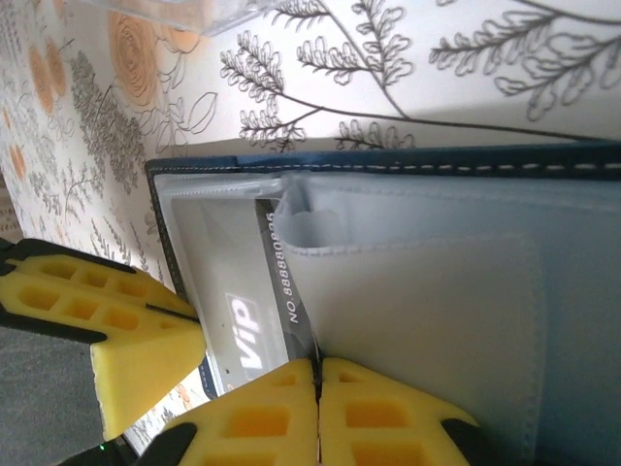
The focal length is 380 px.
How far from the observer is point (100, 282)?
13.6 cm

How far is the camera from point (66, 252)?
0.450ft

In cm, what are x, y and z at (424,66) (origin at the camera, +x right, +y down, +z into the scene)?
(1.8, -2.7, 6.2)

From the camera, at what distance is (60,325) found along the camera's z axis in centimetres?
10.4

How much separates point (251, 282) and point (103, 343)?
4.5cm

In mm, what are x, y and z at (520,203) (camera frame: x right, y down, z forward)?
(29, -4, 53)

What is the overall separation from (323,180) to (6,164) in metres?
0.53

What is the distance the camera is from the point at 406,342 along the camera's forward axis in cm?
7.2

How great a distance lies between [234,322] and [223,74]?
0.07 metres

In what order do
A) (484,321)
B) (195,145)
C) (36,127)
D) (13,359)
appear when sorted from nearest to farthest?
(484,321) → (13,359) → (195,145) → (36,127)

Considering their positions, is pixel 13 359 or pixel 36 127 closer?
pixel 13 359

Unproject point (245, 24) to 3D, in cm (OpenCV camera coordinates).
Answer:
(-1.6, -4.9, 8.9)

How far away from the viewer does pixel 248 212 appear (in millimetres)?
96

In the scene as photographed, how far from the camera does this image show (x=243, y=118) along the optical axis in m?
0.10

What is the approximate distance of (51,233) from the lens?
13.99 inches

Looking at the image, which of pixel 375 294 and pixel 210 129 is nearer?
pixel 375 294

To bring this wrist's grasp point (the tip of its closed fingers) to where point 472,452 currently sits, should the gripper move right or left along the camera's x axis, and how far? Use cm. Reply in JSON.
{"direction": "right", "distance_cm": 2.1}

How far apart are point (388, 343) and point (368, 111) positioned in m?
0.04

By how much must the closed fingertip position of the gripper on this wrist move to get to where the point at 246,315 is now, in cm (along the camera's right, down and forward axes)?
(-2.1, -1.1, 1.8)

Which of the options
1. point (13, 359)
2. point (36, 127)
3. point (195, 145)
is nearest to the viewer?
point (13, 359)

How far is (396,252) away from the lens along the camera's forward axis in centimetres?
6.7

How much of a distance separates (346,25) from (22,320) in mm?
108

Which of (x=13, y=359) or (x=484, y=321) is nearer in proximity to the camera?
(x=484, y=321)

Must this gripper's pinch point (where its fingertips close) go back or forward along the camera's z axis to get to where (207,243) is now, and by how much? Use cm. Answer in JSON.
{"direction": "forward", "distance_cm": 2.2}

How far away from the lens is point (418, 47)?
6.2 centimetres

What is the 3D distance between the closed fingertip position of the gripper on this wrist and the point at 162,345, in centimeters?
5.6
